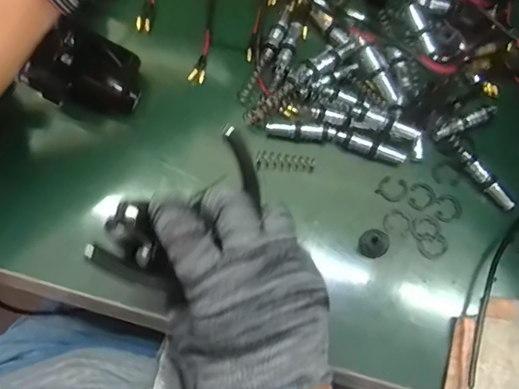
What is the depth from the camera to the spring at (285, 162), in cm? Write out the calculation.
Opposite edges: (256, 159), (315, 163)
Actual span across the line of sight ≈ 4.3 cm
Span in pixels = √((315 − 256)² + (163 − 159)²) = 59 px
Focal length ≈ 460 px
Distance from the camera = focal length × actual span / span in pixels = 460 × 4.3 / 59 = 33.5 cm
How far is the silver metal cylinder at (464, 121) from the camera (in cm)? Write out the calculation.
Opposite edges: (432, 135), (497, 109)
Actual span across the line of sight ≈ 5.1 cm
Span in pixels = √((497 − 432)² + (135 − 109)²) = 70 px
Distance from the camera = focal length × actual span / span in pixels = 460 × 5.1 / 70 = 33.5 cm
